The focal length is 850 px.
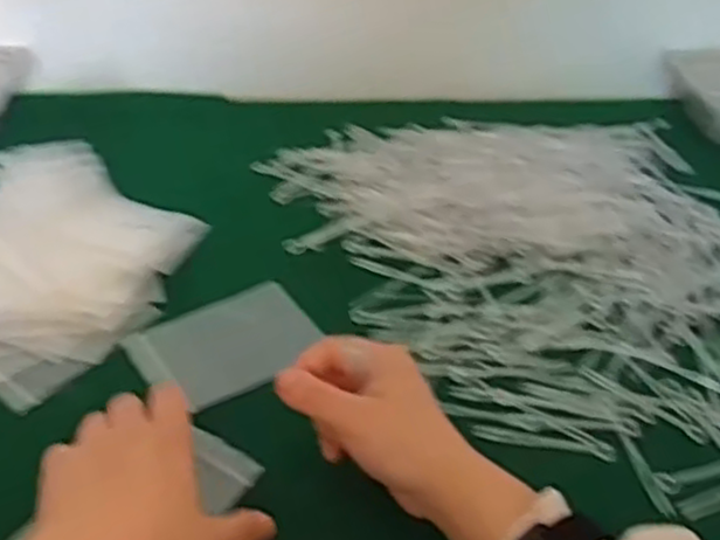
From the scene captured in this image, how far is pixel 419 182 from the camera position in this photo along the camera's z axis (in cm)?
70.9

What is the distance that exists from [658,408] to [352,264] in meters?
0.234

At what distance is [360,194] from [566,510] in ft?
1.122

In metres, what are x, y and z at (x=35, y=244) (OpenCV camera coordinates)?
(-0.232, -0.019, 0.609)

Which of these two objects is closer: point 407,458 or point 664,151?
point 407,458

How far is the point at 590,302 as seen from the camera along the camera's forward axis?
0.641 meters

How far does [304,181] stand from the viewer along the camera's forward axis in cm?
74.2

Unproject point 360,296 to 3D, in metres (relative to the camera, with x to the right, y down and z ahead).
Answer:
(0.001, 0.018, 0.629)

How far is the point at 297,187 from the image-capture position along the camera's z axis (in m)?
0.735

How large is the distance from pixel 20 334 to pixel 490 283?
1.103 feet

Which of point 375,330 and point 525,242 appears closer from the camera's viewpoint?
point 375,330

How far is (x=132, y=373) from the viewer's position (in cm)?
55.8

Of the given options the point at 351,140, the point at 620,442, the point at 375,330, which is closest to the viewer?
the point at 620,442

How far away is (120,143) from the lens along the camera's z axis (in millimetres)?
736

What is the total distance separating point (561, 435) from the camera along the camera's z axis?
0.550m

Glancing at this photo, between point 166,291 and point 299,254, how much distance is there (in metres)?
0.107

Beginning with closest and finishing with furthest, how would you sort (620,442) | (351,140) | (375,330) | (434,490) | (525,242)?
1. (434,490)
2. (620,442)
3. (375,330)
4. (525,242)
5. (351,140)

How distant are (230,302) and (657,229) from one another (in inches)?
14.03

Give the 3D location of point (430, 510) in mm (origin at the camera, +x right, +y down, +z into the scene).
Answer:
(37, 124, 464)

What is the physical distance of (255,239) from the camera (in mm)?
680

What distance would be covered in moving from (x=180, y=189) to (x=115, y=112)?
11.3 cm

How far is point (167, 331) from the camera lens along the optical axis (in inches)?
23.58
